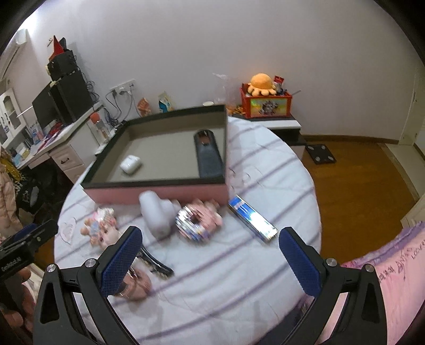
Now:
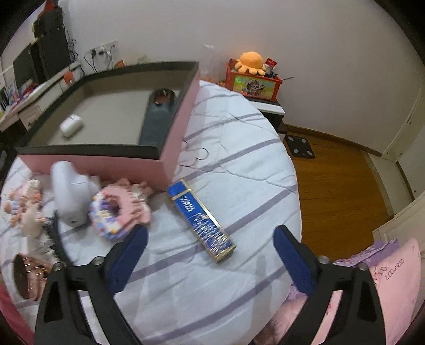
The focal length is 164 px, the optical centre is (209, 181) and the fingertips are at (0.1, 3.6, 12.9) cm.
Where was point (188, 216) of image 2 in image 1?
[246, 217]
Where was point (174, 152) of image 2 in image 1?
[228, 178]
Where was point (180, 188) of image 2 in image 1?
[237, 201]
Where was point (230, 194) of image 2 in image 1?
[269, 200]
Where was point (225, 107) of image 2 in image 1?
[253, 139]
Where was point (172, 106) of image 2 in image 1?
[215, 144]
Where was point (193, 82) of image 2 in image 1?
[227, 124]
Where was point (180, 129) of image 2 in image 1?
[228, 162]
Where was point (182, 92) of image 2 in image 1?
[225, 136]
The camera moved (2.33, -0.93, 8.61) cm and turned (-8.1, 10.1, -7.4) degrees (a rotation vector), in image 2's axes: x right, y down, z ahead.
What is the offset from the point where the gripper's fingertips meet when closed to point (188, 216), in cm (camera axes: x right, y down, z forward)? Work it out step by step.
Same point in image 1: (246, 217)
Lens distortion: small
Corrected for the turn = (246, 217) rotated by (8.1, -10.1, 7.4) degrees = (213, 195)
Disparity in x = 213 - 188 = 25 px
Pixels from centre = 213 - 209 = 4 px
Depth = (focal length * move right - pixels from centre * move ahead) / disparity = (164 * 2.33 - 4 * 8.61) / 25 = (382.12 - 34.44) / 25 = 347.68 / 25 = 13.9 cm
Right of the camera = (x - centre x) * depth / focal length = (188 - 209) * 13.9 / 164 = -1.8 cm
Down from the camera = (y - centre y) * depth / focal length = (216 - 181) * 13.9 / 164 = 3.0 cm
Offset = (right, down, depth) - fingertips = (-1.8, 3.0, 13.9) - (0.1, 3.6, 12.9) = (-1.9, -0.6, 1.0) cm
Between the fingers? maybe
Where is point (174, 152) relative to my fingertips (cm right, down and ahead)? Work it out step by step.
Same point in image 1: (228, 178)
Lens distortion: small
Corrected for the turn = (228, 178) rotated by (8.1, -10.1, 7.4) degrees = (201, 155)
Disparity in x = 201 - 174 = 27 px
Pixels from centre = 201 - 209 = -8 px
Depth = (focal length * move right - pixels from centre * move ahead) / disparity = (164 * 2.33 - (-8) * 8.61) / 27 = (382.12 - (-68.88)) / 27 = 451 / 27 = 16.7 cm
Right of the camera: about -3.6 cm
Down from the camera: about -3.1 cm
Offset = (right, down, depth) - fingertips = (-3.6, -3.1, 16.7) - (0.1, 3.6, 12.9) = (-3.7, -6.7, 3.8) cm
Between the fingers? no
